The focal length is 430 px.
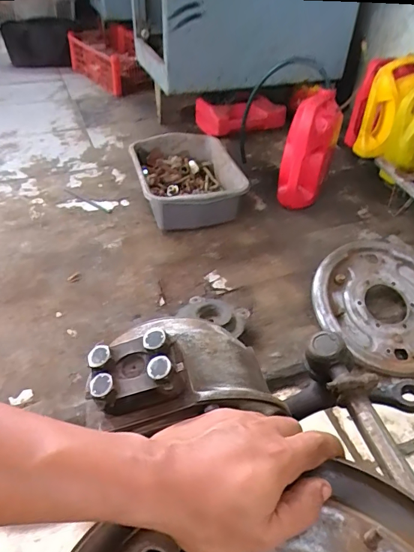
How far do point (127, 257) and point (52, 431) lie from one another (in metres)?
0.736

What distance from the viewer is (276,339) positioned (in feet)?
2.660

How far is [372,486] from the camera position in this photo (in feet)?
1.007

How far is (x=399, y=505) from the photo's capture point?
0.299m

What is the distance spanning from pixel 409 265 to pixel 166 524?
792mm

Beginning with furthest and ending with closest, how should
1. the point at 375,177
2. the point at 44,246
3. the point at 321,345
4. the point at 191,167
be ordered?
1. the point at 375,177
2. the point at 191,167
3. the point at 44,246
4. the point at 321,345

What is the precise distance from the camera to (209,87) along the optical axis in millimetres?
1095

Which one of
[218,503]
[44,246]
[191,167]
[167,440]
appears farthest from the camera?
[191,167]

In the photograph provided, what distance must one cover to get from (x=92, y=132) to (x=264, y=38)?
51.8cm

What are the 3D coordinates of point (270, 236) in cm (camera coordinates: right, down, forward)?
(15.0, -9.3, 102.0)

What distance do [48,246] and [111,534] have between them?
76.2 cm

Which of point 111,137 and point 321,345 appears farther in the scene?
point 111,137

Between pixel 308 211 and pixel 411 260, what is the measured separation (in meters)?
0.300

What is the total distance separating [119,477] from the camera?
242mm

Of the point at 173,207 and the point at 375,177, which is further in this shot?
the point at 375,177

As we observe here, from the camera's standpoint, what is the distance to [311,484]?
10.91 inches

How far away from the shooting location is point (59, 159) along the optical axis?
3.937 feet

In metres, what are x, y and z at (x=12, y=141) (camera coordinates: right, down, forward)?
(-0.524, -0.363, 1.165)

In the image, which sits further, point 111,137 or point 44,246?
point 111,137

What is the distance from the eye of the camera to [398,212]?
1.010m

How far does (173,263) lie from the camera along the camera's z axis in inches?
37.70

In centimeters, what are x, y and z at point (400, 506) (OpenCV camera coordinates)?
(13.4, 15.9, 29.9)

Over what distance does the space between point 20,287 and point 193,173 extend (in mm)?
481
